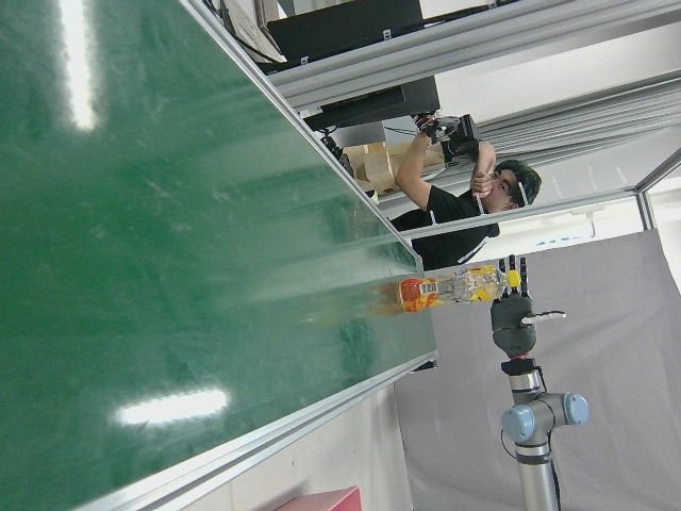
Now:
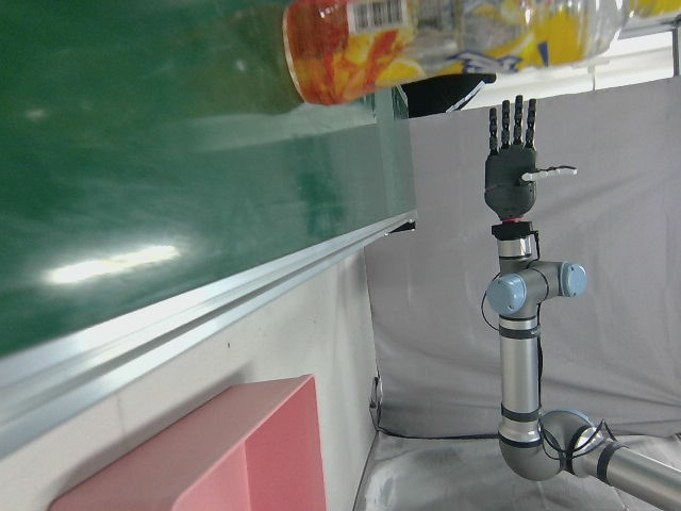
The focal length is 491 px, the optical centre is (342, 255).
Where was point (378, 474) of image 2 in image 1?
out of view
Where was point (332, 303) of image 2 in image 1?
[368, 436]
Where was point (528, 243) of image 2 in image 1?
[534, 377]
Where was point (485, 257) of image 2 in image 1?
[501, 391]
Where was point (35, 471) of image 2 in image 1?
out of view
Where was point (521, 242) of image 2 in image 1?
[529, 376]
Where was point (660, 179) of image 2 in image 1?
[648, 316]
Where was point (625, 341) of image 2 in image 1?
[645, 469]
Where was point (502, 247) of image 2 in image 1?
[513, 381]
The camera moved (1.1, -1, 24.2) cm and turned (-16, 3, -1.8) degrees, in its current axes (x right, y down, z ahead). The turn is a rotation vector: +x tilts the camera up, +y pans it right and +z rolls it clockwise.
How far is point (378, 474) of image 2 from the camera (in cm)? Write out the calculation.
In image 1: out of view, so can't triangulate
Estimated depth ≈ 128.2 cm
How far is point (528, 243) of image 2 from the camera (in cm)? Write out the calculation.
In image 1: (534, 377)
Lens distortion: small
With the camera's turn undone = (534, 377) rotated by (16, -3, 1.8) degrees = (498, 242)
Parallax in x = 498 - 528 = -30 px
Pixels from centre = 498 - 342 = 156 px
Depth = (focal length × move right - pixels from centre × move ahead) / parallax = (491 × 1.1 - 156 × 24.2) / (-30) = (540.1 - 3775.2) / (-30) = -3235.1 / (-30) = 107.8 cm
